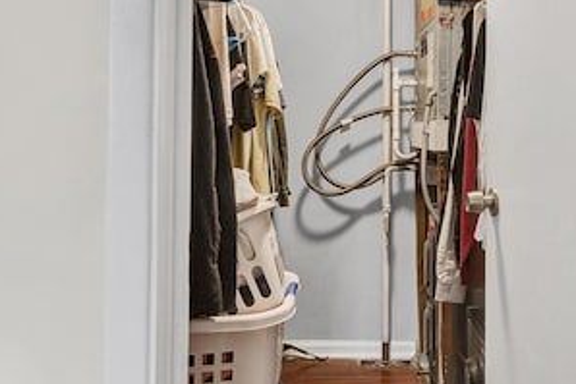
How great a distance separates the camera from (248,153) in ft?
6.97

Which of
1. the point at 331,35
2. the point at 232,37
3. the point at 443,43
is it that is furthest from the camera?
the point at 331,35

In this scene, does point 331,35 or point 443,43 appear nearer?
point 443,43

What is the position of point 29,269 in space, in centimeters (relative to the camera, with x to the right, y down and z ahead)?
(-32, 9, 83)

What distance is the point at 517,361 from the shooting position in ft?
3.56

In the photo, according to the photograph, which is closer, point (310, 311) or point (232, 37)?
point (232, 37)

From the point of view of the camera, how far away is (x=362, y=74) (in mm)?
3027

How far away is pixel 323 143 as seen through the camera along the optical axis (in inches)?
127

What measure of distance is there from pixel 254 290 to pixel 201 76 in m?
0.52

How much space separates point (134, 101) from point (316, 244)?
2.53 m

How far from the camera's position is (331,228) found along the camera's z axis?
3.25 m

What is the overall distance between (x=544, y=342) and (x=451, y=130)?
4.28 ft

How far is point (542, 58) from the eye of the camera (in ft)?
3.05

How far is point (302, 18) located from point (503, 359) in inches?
93.8

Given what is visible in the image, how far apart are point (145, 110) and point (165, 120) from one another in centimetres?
3

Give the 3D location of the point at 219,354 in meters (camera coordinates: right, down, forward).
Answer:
(-0.14, 0.35, 1.43)

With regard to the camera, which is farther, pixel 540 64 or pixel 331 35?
pixel 331 35

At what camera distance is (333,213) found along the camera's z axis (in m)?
3.24

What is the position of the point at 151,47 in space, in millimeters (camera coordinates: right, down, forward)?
(-162, -178, 771)

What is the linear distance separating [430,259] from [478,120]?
102 centimetres

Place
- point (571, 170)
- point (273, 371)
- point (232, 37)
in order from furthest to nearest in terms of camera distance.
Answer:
point (232, 37) > point (273, 371) > point (571, 170)

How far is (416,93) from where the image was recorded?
297cm

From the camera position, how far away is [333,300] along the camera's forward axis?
326 centimetres
